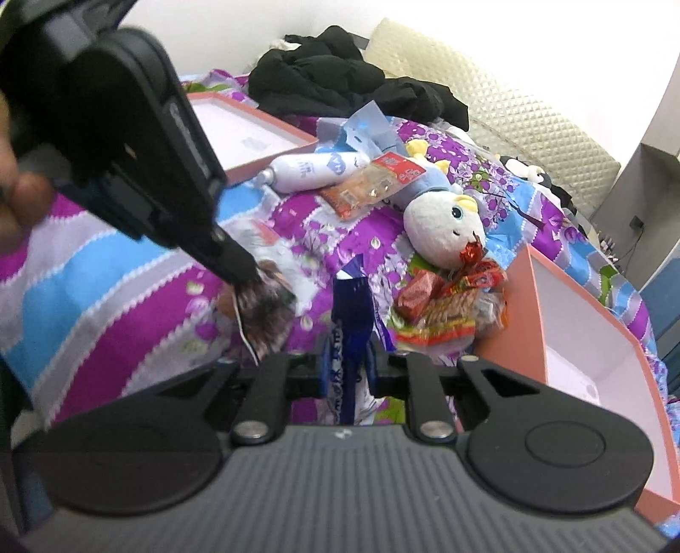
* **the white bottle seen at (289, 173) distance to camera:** 44.6 cm
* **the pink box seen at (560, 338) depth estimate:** 43.7 cm
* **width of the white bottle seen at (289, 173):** 5.9 cm
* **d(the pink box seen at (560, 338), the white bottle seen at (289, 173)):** 52.0 cm
